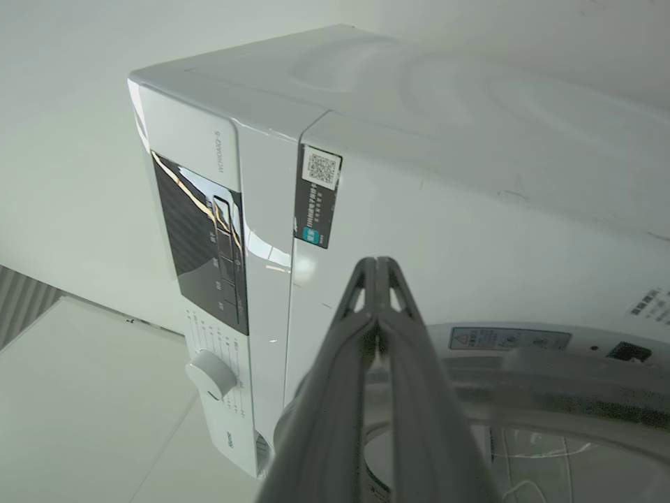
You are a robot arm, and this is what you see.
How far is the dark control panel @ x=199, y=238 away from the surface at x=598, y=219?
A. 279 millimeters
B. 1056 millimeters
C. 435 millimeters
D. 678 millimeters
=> A
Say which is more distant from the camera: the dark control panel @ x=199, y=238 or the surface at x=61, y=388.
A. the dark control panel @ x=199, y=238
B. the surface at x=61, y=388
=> B
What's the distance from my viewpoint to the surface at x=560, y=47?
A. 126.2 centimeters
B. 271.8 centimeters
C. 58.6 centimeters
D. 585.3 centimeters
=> C
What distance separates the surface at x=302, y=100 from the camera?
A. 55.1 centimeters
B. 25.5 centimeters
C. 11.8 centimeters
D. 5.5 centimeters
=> B
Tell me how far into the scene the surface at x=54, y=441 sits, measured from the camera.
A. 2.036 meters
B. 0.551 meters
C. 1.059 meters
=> C
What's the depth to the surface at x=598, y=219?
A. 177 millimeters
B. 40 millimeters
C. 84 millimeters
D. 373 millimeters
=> A
